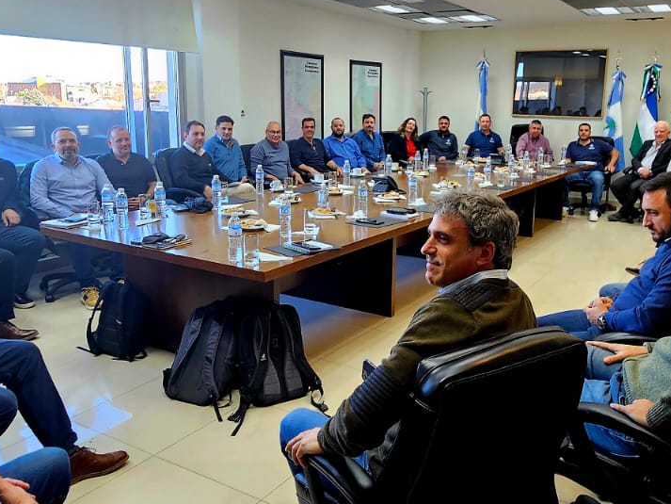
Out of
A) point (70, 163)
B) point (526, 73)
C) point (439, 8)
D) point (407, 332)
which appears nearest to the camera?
point (407, 332)

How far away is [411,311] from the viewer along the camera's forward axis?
413 centimetres

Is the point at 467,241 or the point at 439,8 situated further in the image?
the point at 439,8

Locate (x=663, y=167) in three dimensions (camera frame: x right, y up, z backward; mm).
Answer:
(4055, 1048, -7238)

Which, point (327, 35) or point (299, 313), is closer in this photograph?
point (299, 313)

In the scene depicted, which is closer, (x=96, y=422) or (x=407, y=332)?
(x=407, y=332)

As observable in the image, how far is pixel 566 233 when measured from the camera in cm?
668

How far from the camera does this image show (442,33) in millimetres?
10906

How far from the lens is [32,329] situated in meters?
3.97

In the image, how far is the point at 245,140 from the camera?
7.80m

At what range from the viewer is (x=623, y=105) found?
371 inches

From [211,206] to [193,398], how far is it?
1.66 metres

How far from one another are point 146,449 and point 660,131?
7.04 meters

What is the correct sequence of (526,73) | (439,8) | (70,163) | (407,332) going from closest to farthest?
(407,332) → (70,163) → (439,8) → (526,73)

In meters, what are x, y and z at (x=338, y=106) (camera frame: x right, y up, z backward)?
(0.08, 2.24, -9.41)

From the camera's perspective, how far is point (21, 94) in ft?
19.6

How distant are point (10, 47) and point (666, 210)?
565cm

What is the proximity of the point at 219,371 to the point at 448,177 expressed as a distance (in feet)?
12.7

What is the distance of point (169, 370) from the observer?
9.98 feet

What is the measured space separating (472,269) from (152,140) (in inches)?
245

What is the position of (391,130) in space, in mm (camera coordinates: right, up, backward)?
(1032, 2173, -10836)

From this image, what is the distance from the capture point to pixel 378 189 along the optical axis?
201 inches

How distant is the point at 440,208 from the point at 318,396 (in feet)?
5.44
